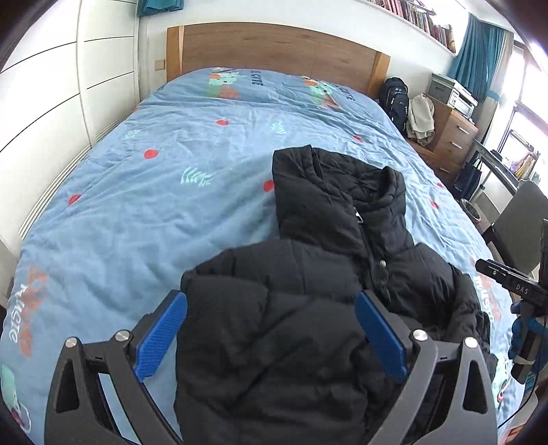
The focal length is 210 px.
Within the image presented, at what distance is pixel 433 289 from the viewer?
252 millimetres

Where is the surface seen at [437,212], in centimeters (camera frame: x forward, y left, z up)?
(49.7, -51.2, 5.7)

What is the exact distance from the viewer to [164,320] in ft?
0.264

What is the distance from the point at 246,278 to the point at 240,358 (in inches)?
3.75

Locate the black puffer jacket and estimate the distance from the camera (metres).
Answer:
(308, 308), 0.203 metres

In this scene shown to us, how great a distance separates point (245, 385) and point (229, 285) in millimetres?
105

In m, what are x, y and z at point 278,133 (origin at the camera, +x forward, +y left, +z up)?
(0.648, -0.026, 0.323)

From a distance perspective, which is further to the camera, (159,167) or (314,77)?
(314,77)

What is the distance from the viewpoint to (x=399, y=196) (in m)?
0.348

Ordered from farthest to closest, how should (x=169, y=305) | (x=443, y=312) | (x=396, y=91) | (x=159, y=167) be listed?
(x=396, y=91) > (x=159, y=167) > (x=443, y=312) > (x=169, y=305)

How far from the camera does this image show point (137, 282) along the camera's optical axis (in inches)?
10.17

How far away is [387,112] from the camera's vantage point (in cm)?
114.7

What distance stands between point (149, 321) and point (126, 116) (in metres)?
1.572

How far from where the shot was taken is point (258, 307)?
19.8cm

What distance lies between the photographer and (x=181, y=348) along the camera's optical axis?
181 millimetres

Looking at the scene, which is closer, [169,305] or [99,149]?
[169,305]

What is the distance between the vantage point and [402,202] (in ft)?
1.183

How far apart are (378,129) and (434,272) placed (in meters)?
0.869
